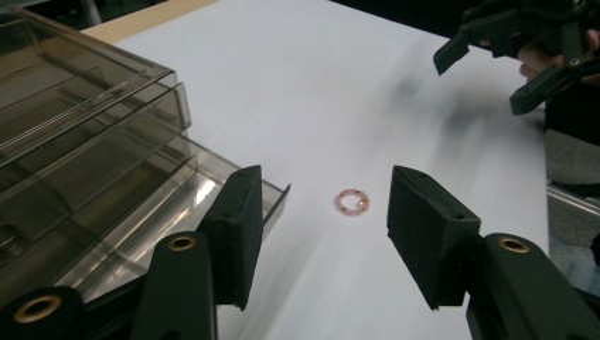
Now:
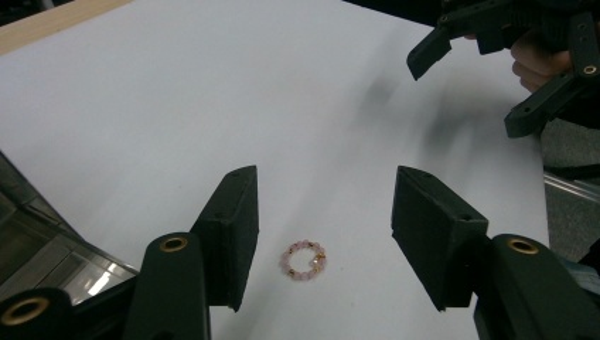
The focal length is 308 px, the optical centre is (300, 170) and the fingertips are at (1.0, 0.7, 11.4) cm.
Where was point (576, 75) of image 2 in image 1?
[565, 67]
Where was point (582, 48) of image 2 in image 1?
[569, 47]
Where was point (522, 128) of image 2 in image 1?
[524, 106]
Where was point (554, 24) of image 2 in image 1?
[550, 31]
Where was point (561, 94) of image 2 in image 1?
[553, 79]
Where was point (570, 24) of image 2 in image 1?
[562, 30]
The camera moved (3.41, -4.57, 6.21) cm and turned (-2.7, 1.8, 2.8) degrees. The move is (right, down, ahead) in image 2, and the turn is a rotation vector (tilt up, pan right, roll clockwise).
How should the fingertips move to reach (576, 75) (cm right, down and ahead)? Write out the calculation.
Match in image 1: (565, 67)
Lens distortion: small
With the camera's turn undone = (565, 67) rotated by (2.7, -1.8, -2.8) degrees = (547, 41)
Shift in y = 41 - 75 = -34 px
Pixels from centre = 41 - 170 = -129 px
Depth = (focal length · move down - pixels from centre · move ahead) / shift = (308 · (-4.57) - (-129) · 6.21) / (-34) = (-1407.56 - (-801.09)) / (-34) = -606.47 / (-34) = 17.8 cm
Right of the camera ≈ 16.1 cm
Down from the camera ≈ -5.5 cm
From the fingertips = (right, down, depth) - fingertips = (16.1, -5.5, 17.8) - (1.0, 0.7, 11.4) = (15.1, -6.2, 6.4) cm
Between the fingers? no
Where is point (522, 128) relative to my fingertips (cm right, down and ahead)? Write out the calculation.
Match in image 1: (524, 106)
Lens distortion: small
With the camera's turn undone = (524, 106) rotated by (2.7, -1.8, -2.8) degrees = (508, 82)
Shift in y = 82 - 128 = -46 px
Pixels from centre = 82 - 170 = -88 px
Depth = (focal length · move down - pixels from centre · move ahead) / shift = (308 · (-4.57) - (-88) · 6.21) / (-46) = (-1407.56 - (-546.48)) / (-46) = -861.08 / (-46) = 18.7 cm
Right of the camera ≈ 13.6 cm
Down from the camera ≈ -2.6 cm
From the fingertips = (right, down, depth) - fingertips = (13.6, -2.6, 18.7) - (1.0, 0.7, 11.4) = (12.6, -3.3, 7.3) cm
Between the fingers? no
